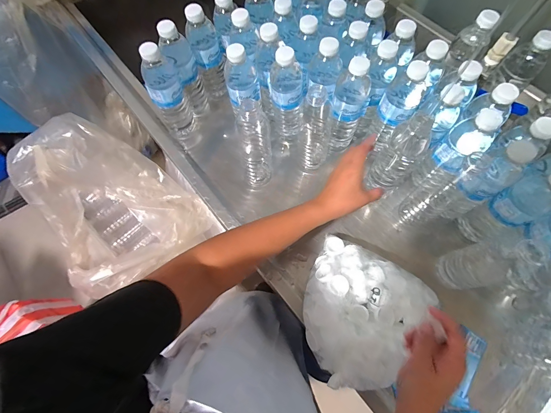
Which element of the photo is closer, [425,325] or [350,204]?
[425,325]

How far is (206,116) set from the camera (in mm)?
676

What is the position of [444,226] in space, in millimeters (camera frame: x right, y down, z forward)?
(344, 41, 563)

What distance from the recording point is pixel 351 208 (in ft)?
1.443

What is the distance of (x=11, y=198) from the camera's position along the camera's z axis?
1.567 metres

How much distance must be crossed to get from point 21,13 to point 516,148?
4.686ft

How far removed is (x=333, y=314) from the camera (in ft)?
1.353

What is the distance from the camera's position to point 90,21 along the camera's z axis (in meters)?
0.844

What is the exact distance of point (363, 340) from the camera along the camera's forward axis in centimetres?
40.0

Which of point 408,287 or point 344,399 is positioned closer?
point 408,287

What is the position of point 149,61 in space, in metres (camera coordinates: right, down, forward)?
(-0.216, -0.249, 0.473)

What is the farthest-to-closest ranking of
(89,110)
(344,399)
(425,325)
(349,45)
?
(89,110), (344,399), (349,45), (425,325)

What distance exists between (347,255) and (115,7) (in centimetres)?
104.2

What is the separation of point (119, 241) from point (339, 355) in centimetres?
84.7

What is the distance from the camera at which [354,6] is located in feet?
1.730

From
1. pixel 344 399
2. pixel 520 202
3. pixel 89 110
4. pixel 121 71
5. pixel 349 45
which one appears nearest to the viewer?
pixel 520 202

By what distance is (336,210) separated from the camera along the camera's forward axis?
0.435 m

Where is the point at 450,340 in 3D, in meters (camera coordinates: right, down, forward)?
(0.206, 0.157, 0.325)

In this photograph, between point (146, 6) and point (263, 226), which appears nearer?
point (263, 226)

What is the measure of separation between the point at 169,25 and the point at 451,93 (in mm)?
474

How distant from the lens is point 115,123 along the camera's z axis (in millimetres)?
1396

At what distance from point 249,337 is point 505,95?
523 millimetres

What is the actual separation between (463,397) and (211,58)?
2.487ft
